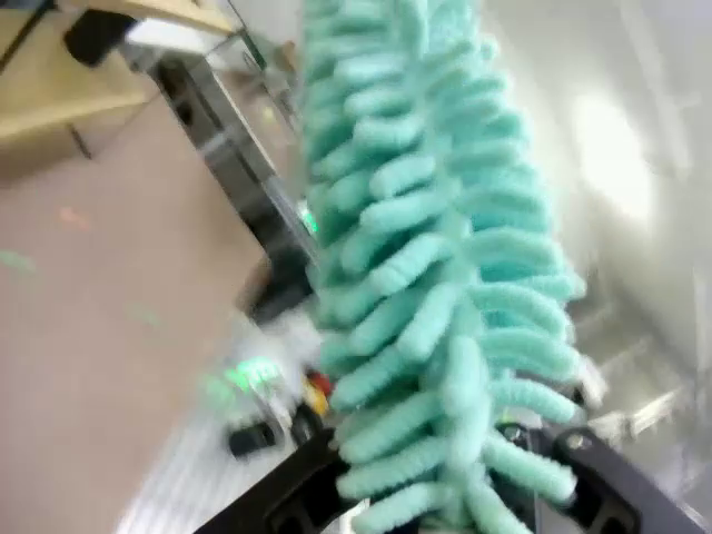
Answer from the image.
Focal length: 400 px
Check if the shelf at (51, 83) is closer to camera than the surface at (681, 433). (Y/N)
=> Y
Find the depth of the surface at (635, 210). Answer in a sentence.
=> The camera is separated from the surface at (635, 210) by 2.61 m.
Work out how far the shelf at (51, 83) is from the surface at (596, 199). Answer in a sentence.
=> The straight-line distance between the shelf at (51, 83) and the surface at (596, 199) is 3.72 m.
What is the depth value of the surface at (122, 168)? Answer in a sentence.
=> The surface at (122, 168) lies at roughly 0.66 m from the camera.
